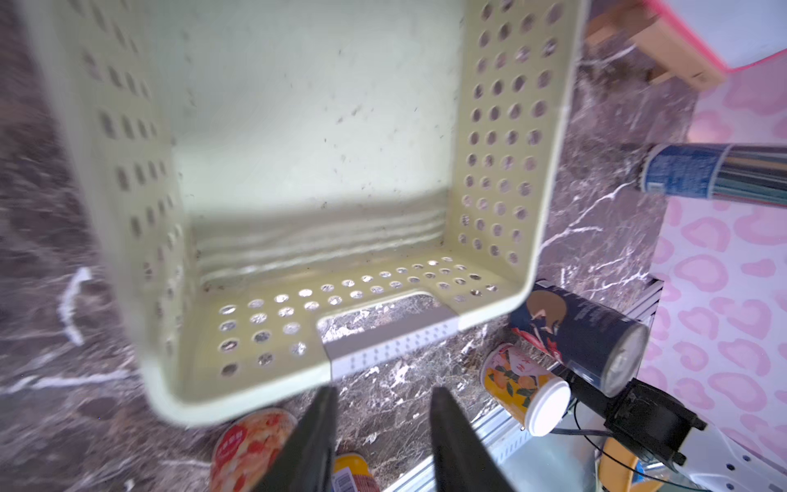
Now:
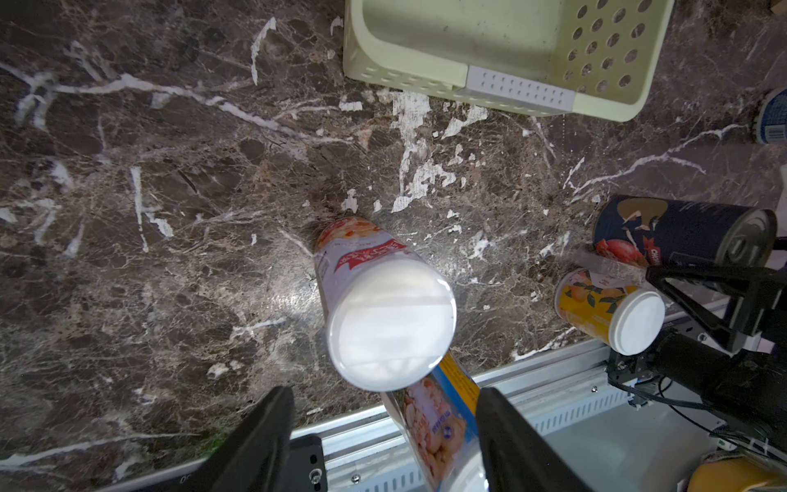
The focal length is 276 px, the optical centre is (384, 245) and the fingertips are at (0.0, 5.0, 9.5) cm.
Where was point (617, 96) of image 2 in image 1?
[507, 272]
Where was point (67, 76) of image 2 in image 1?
out of view
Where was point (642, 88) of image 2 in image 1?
[529, 266]
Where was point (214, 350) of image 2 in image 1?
out of view
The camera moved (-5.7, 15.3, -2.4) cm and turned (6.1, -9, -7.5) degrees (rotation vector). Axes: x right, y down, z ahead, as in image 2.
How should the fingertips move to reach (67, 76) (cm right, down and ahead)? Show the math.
In image 1: out of view, so can't triangulate
Depth ≈ 16.4 cm
Right of the camera ≈ -18.9 cm
Down from the camera ≈ -9.5 cm
Offset = (right, down, depth) - fingertips = (-18.9, -9.5, 16.4) - (0.0, 5.0, 9.5) = (-18.9, -14.5, 6.9) cm
Between the fingers? no
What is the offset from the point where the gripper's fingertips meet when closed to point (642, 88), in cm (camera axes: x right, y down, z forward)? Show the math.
In image 1: (529, 266)
Lens distortion: small
Without the rotation = (529, 266) rotated by (-6.1, 9, 7.5) degrees = (587, 324)
Shift in y = 324 - 88 = 236 px
Pixels from centre = 324 - 245 = 79 px
Depth = (focal length × move down - pixels from centre × move ahead) / shift = (276 × 15.3 - 79 × (-2.4)) / 236 = (4222.8 - (-189.6)) / 236 = 4412.4 / 236 = 18.7 cm
Right of the camera ≈ 17.6 cm
Down from the camera ≈ -10.0 cm
Offset = (right, down, depth) - fingertips = (17.6, -10.0, 18.7) - (0.0, 5.0, 9.5) = (17.6, -15.0, 9.2) cm
Between the fingers? no
